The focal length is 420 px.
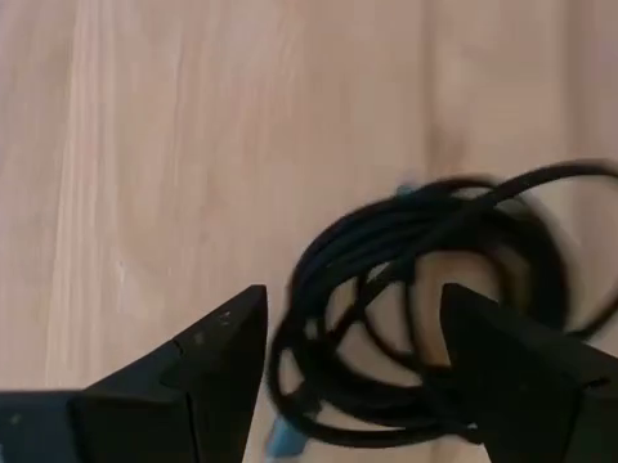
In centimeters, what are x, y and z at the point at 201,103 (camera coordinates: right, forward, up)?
(-4.3, 16.7, 5.1)

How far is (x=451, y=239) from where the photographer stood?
140 mm

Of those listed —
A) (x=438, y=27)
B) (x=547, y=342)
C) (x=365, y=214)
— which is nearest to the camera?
(x=547, y=342)

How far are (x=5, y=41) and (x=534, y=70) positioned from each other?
219mm

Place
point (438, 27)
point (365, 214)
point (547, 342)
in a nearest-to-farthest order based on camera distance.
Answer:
1. point (547, 342)
2. point (365, 214)
3. point (438, 27)

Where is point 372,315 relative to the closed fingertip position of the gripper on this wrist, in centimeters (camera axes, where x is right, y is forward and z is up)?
(1.0, 3.7, -0.9)

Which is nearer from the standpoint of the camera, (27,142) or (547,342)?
(547,342)

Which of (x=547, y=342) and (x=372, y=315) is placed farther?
(x=372, y=315)

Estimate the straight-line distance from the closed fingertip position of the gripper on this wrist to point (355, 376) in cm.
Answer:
3.8

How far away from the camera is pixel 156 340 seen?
0.157m

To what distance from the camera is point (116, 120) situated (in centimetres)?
17.1

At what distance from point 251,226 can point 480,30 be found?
11.4 centimetres

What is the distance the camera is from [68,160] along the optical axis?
0.171m

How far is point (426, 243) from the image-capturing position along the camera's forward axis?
0.419ft

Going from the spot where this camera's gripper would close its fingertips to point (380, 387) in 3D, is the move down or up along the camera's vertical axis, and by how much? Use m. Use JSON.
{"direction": "down", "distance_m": 0.030}

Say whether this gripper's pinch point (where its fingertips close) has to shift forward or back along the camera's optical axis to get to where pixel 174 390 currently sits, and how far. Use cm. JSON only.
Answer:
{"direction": "back", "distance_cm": 5.0}

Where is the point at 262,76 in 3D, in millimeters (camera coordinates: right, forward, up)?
(-19, 165, 61)

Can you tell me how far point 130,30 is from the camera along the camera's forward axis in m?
0.175

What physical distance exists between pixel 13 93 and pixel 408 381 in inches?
7.80

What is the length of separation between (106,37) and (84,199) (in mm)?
70

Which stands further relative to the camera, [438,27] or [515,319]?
[438,27]

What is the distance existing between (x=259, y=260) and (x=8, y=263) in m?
0.104

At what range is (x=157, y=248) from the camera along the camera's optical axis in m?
0.161

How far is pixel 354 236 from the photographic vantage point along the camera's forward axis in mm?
133

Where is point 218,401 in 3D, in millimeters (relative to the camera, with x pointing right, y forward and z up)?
(-15, 70, -29)

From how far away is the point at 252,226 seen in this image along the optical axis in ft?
0.518
